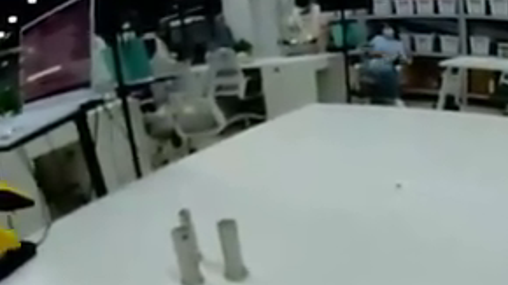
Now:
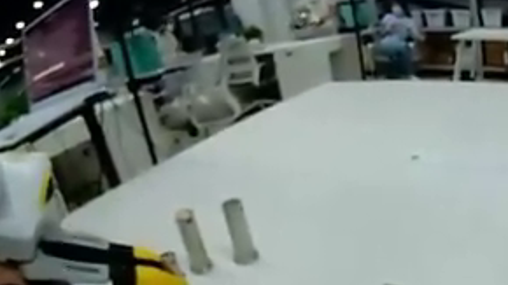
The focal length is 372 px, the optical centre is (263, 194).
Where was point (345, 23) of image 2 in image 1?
[334, 42]
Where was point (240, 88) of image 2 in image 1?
[226, 100]
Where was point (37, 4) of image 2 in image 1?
[32, 0]
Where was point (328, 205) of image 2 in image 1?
[314, 228]
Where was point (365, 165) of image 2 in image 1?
[350, 190]
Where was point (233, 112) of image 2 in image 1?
[218, 124]
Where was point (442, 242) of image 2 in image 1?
[421, 269]
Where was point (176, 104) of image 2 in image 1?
[161, 112]
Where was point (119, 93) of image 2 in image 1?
[110, 99]
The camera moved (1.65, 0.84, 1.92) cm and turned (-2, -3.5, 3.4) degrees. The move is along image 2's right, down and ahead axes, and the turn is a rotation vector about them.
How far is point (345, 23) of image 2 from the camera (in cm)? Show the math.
In image 1: (334, 42)
Lens distortion: too large to triangulate
Estimated depth ≈ 395.1 cm
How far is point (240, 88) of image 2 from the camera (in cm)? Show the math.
In image 1: (226, 100)
Lens distortion: small
Without the rotation = (226, 100) rotated by (2, 3.5, -3.4) degrees = (243, 88)
Parallax in x = 243 − 240 = 3 px, too small to triangulate
Estimated depth ≈ 399.6 cm
